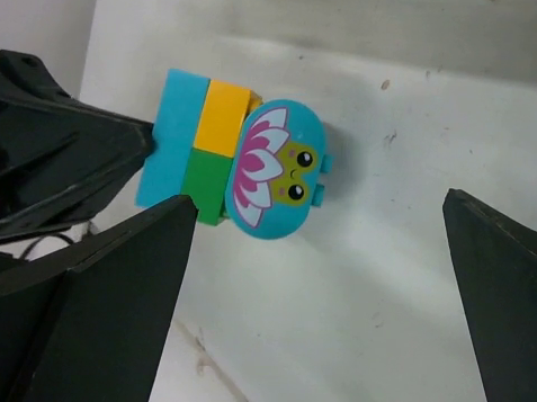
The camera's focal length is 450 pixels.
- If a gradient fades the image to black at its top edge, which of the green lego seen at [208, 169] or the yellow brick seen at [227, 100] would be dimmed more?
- The yellow brick.
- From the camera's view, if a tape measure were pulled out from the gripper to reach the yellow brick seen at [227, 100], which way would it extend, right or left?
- Left.
